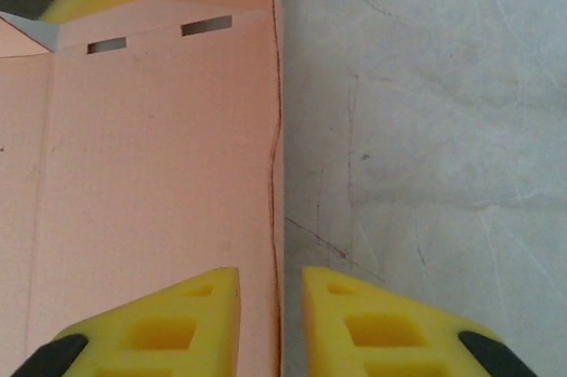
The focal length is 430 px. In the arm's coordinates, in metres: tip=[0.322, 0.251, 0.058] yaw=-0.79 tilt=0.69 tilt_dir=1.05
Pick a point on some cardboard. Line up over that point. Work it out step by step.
Cardboard: pixel (93, 177)
Spot straight below the gripper: (300, 265)
Gap right in the image ~ -0.077 m
Gap up in the image ~ 0.031 m
Image right, in the arm's axes = (cos(yaw), sin(yaw)) = (cos(-0.79), sin(-0.79)) = (0.704, -0.710)
Image up, in the arm's axes = (-sin(yaw), cos(yaw)) = (0.710, 0.704)
Move = gap right * image right + gap up * image up = -0.077 * (0.704, -0.710) + 0.031 * (0.710, 0.704) = (-0.032, 0.076) m
Target = tip + move = (0.322, 0.251) + (-0.032, 0.076) = (0.290, 0.327) m
Length of the move = sqrt((-0.032)**2 + 0.076**2) = 0.082 m
Lined up already (within 0.02 m)? 0.082 >= 0.02, so no
